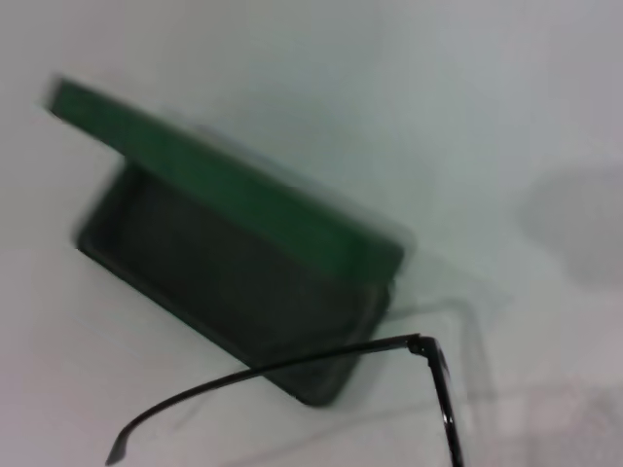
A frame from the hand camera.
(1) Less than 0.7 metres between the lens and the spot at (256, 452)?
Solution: yes
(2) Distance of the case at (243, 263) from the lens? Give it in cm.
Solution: about 31.7 centimetres
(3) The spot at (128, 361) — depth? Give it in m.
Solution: about 0.322 metres
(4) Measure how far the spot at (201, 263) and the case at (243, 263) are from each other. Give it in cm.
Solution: about 2.5 centimetres
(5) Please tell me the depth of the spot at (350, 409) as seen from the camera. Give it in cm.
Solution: about 28.4 centimetres
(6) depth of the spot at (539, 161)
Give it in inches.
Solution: about 11.6 inches
